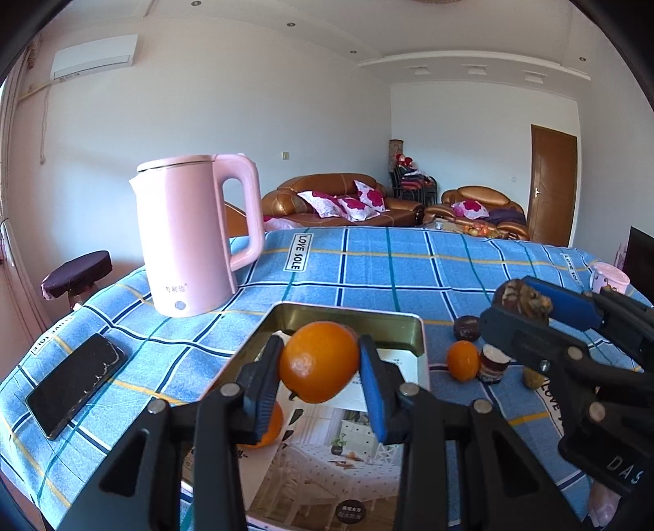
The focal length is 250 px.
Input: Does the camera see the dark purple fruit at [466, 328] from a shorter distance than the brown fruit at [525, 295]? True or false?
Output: False
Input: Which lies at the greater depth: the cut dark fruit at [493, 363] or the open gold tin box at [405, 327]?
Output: The open gold tin box sits farther back.
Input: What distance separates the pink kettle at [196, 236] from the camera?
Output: Somewhere near 29.4 cm.
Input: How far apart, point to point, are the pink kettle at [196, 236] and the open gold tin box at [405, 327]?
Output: approx 27.2 cm
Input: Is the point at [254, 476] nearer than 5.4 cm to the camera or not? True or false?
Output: False
